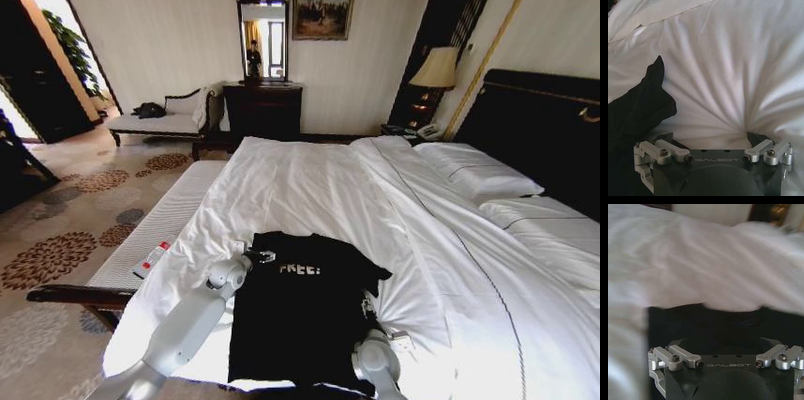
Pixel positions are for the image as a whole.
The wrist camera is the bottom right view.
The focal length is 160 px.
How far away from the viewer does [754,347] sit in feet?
1.029

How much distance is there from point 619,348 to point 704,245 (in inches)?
24.67

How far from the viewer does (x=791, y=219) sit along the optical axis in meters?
2.198

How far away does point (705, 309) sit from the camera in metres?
0.366

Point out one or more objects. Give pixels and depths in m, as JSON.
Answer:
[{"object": "black cloth", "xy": [747, 331], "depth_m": 0.349}]

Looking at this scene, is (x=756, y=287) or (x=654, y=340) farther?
(x=756, y=287)

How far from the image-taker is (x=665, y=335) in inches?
10.92

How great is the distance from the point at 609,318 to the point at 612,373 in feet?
0.369

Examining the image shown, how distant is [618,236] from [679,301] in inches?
17.17

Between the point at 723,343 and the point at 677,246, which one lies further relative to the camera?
the point at 677,246

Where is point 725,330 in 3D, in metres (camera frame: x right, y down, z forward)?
(0.041, 0.060, 0.335)

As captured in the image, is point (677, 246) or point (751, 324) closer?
point (751, 324)

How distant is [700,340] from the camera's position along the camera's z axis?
295 millimetres

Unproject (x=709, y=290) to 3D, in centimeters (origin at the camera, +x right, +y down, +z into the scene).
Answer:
(1.1, -3.1, 45.0)

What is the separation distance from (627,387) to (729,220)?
3594mm

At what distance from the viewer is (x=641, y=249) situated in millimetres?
560

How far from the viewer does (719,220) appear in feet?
10.615

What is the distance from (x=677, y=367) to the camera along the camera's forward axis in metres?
0.125
